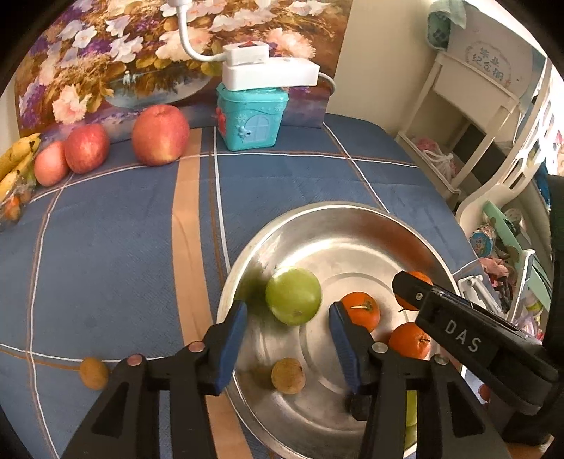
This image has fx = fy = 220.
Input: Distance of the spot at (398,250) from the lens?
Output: The depth is 20.9 centimetres.
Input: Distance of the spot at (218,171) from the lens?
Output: The depth is 22.6 centimetres.
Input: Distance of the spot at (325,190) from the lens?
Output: The depth is 24.6 centimetres.
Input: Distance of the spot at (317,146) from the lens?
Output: The depth is 30.4 centimetres.
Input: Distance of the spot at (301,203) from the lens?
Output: The depth is 22.2 centimetres.
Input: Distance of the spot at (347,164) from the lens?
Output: The depth is 29.5 centimetres.
